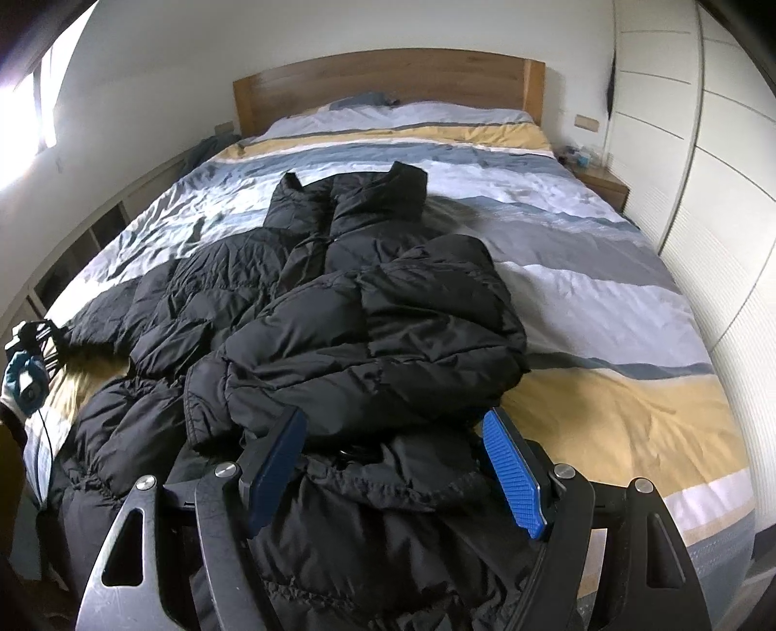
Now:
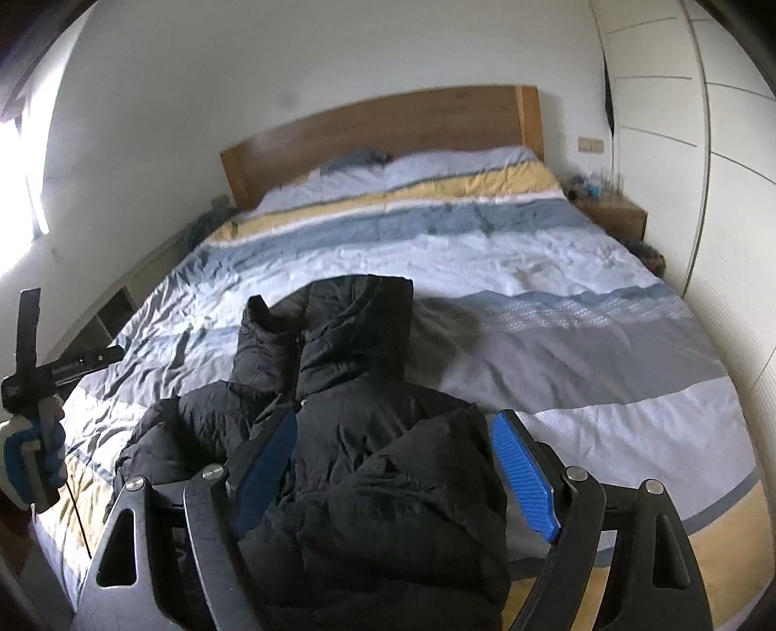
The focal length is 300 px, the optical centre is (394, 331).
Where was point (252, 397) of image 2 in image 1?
[290, 235]
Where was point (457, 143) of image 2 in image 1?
[462, 100]
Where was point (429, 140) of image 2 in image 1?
[437, 93]
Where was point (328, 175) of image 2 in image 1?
[337, 110]
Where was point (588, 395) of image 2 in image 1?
[564, 265]
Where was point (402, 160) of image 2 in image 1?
[410, 105]
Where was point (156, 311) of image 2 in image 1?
[164, 210]
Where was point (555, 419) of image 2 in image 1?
[539, 270]
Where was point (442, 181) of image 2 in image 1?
[444, 126]
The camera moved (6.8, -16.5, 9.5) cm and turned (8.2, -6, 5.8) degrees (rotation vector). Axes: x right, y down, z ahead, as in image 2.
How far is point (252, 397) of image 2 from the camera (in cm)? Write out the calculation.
Match in image 1: (290, 235)
Lens distortion: too large to triangulate
Depth by eye ≈ 38.3 cm
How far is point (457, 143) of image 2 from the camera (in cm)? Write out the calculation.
Match in image 1: (462, 100)
Lens distortion: too large to triangulate
Depth by eye ≈ 131.1 cm
